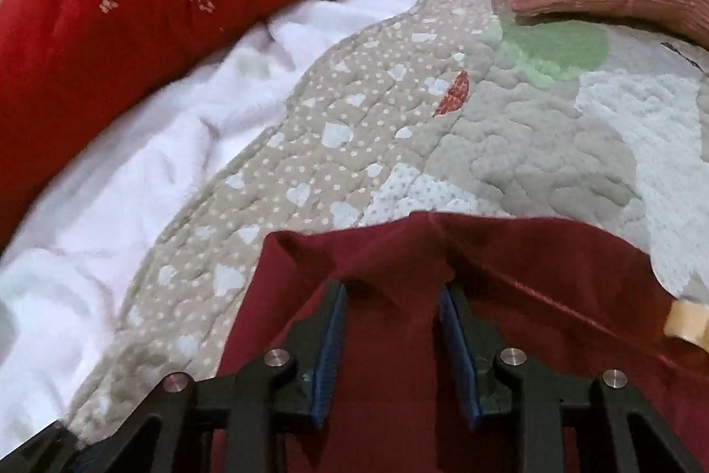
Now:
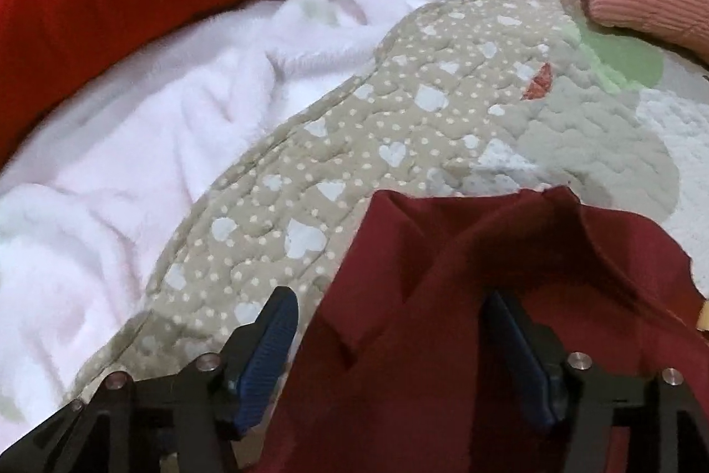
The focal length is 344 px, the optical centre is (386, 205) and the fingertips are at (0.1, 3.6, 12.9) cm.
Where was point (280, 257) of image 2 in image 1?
[209, 296]
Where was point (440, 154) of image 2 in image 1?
[342, 188]
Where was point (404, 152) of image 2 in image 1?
[309, 191]
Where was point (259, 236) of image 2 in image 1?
[193, 279]
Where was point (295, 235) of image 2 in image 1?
[220, 276]
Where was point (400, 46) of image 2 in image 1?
[310, 89]
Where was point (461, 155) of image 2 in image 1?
[364, 185]
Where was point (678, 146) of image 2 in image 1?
[634, 127]
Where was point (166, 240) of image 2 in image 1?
[127, 287]
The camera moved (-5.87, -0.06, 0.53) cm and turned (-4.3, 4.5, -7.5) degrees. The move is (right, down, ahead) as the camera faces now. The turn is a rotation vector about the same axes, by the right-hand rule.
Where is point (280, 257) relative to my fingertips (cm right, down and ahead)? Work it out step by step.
Match in image 1: (209, 296)
Lens distortion: too large to triangulate
Depth ≈ 13.8 cm
Right of the camera ≈ -4.5 cm
Down from the camera ≈ 2.2 cm
Offset = (right, down, depth) − fingertips = (-4.5, 2.2, 13.8) − (0.1, 3.6, 12.9) = (-4.6, -1.4, 0.9) cm
Is that point where the fingertips would close? maybe
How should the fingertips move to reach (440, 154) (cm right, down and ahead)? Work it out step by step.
Match in image 1: (342, 188)
Lens distortion: small
With the camera's turn undone = (342, 188) rotated by (4.3, -4.5, 7.5) degrees = (318, 154)
Disparity in x = 318 − 440 = -122 px
Pixels from centre = 318 − 386 = -68 px
Depth = (focal length × move right − pixels from centre × move ahead) ÷ disparity = (344 × (-5.87) − (-68) × 0.53) ÷ (-122) = (-2019.28 − (-36.04)) ÷ (-122) = -1983.24 ÷ (-122) = 16.3 cm
Right of the camera = (x − centre x) × depth ÷ focal length = (440 − 386) × 16.3 ÷ 344 = 2.6 cm
Down from the camera = (y − centre y) × depth ÷ focal length = (154 − 205) × 16.3 ÷ 344 = -2.4 cm
Offset = (right, down, depth) − fingertips = (2.6, -2.4, 16.3) − (0.1, 3.6, 12.9) = (2.5, -6.0, 3.4) cm
Is that point where the fingertips would close? no
